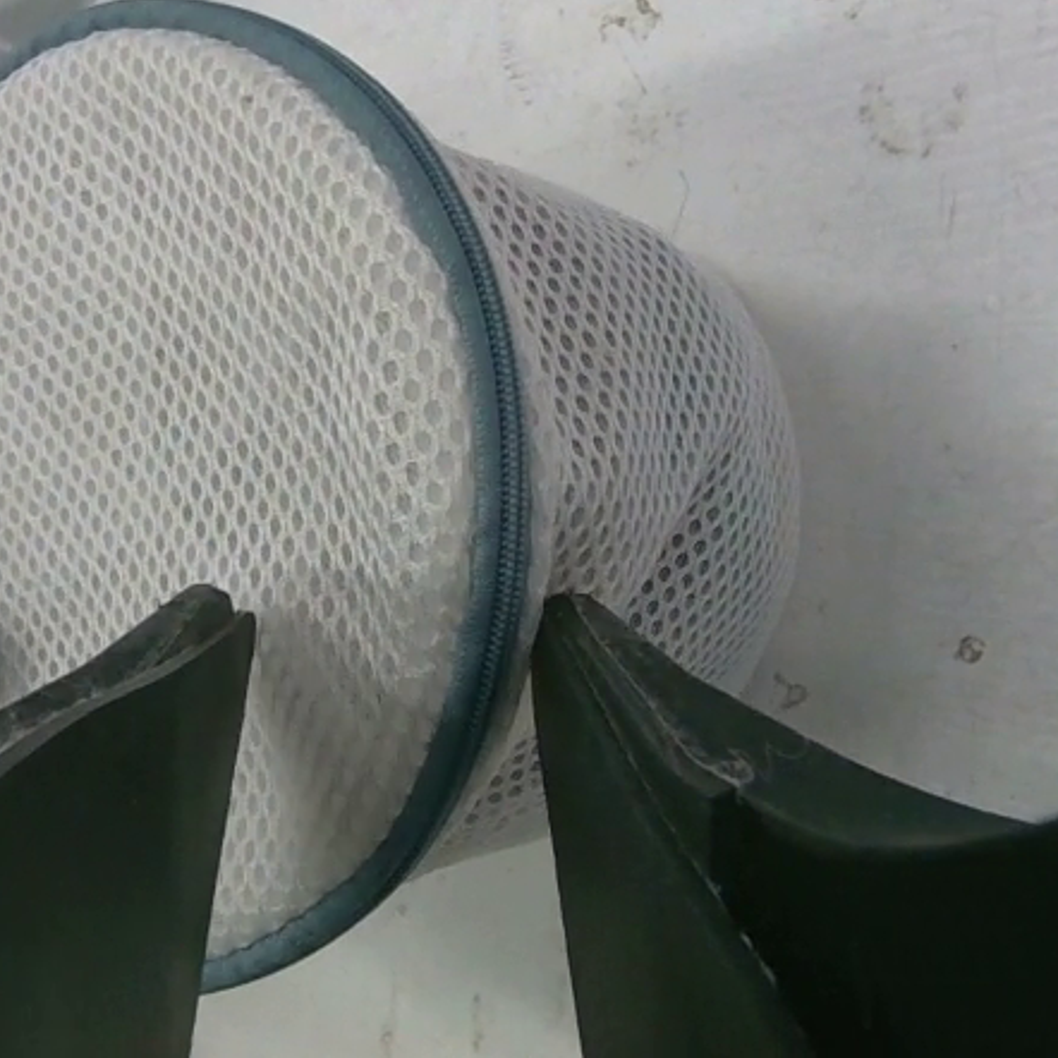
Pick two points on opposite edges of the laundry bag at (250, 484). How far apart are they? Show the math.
Actual span ≈ 12.9 cm
Edge pixels: (6, 700), (578, 197)
Span in the image = √((578 − 6)² + (700 − 197)²) = 762 px
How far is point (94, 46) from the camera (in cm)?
16.0
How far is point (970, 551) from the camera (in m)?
0.196
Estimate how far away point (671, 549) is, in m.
0.159
